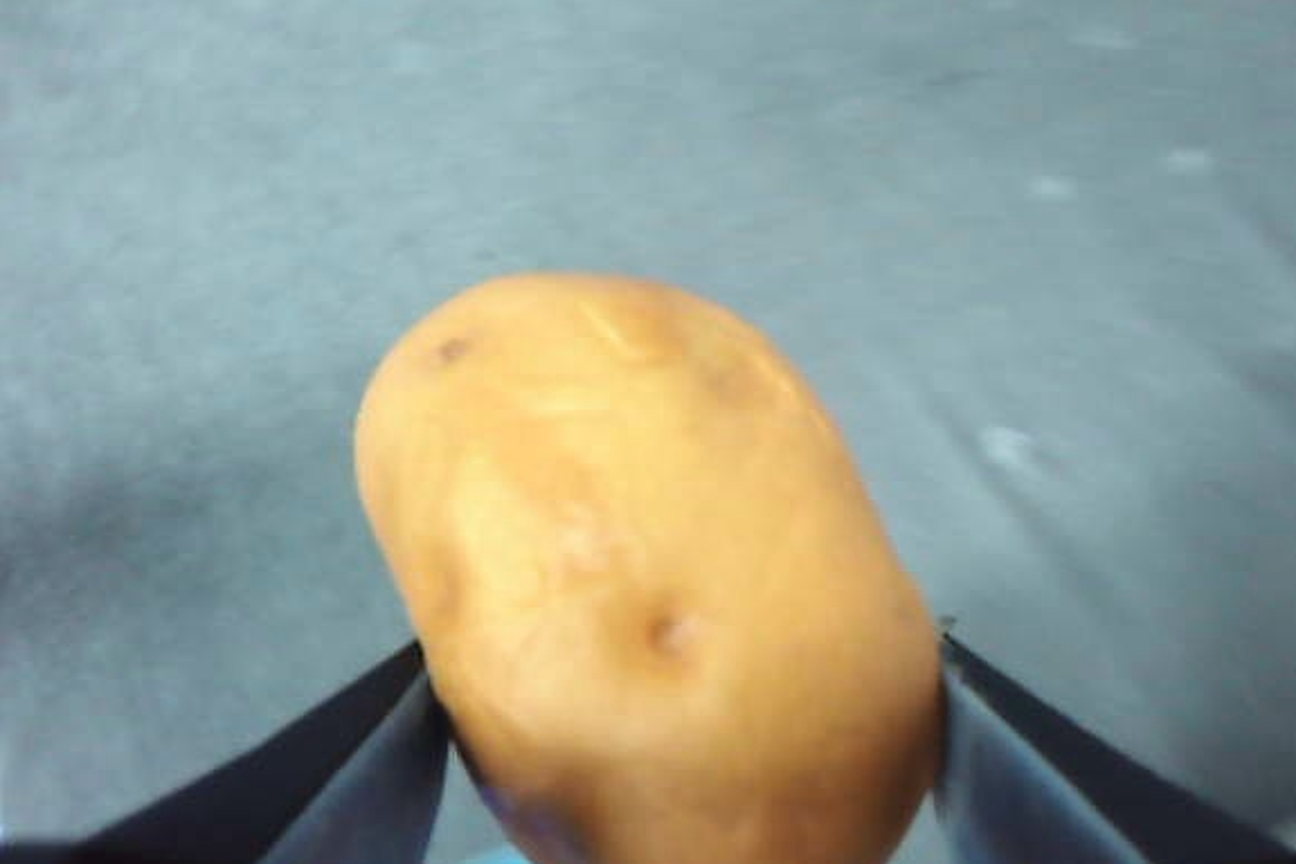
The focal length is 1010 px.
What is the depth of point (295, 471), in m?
0.424
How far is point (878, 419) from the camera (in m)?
0.439
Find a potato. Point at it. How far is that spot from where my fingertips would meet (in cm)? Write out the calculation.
Where the fingertips would meet: at (698, 656), depth ≈ 13.4 cm
Potato: at (669, 610), depth ≈ 9.5 cm
Forward = object depth − fingertip depth = 9.5 − 13.4 = -3.9 cm
Right of the fingertips ≈ -0.3 cm
Down from the fingertips ≈ -1.2 cm
Total distance = √(forward² + right² + down²) = √((-3.9)² + (-0.3)² + (-1.2)²) = 4.1 cm
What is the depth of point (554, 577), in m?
0.095
